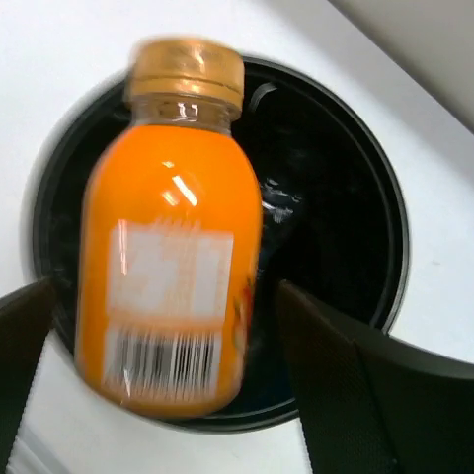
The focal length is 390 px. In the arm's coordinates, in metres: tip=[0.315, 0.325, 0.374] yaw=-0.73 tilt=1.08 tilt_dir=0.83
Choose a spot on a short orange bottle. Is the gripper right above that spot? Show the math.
Short orange bottle: pixel (170, 267)
Spot straight below the gripper: (163, 285)
Gap right in the picture ≈ 0.002 m
Gap up in the picture ≈ 0.003 m
Picture right, in the arm's axes = (cos(yaw), sin(yaw)) = (cos(-0.73), sin(-0.73)) = (0.745, -0.667)
Picture up, in the arm's axes = (-sin(yaw), cos(yaw)) = (0.667, 0.745)
Move = gap right × picture right + gap up × picture up = 0.002 × (0.745, -0.667) + 0.003 × (0.667, 0.745) = (0.003, 0.001) m
New position = tip + move = (0.315, 0.325) + (0.003, 0.001) = (0.318, 0.326) m
Length of the move = √(0.003² + 0.001²) = 0.003 m
Lined up (within 0.02 m)? 0.003 < 0.02, so yes
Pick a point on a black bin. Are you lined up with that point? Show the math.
Black bin: pixel (395, 248)
Spot straight below the gripper: (163, 285)
Gap right in the picture ≈ 0.142 m
Gap up in the picture ≈ 0.032 m
Picture right, in the arm's axes = (cos(yaw), sin(yaw)) = (cos(-0.73), sin(-0.73)) = (0.745, -0.667)
Picture up, in the arm's axes = (-sin(yaw), cos(yaw)) = (0.667, 0.745)
Move = gap right × picture right + gap up × picture up = 0.142 × (0.745, -0.667) + 0.032 × (0.667, 0.745) = (0.127, -0.071) m
New position = tip + move = (0.315, 0.325) + (0.127, -0.071) = (0.442, 0.254) m
Length of the move = √(0.127² + (-0.071)²) = 0.145 m
Lined up (within 0.02 m)? 0.145 ≥ 0.02, so no
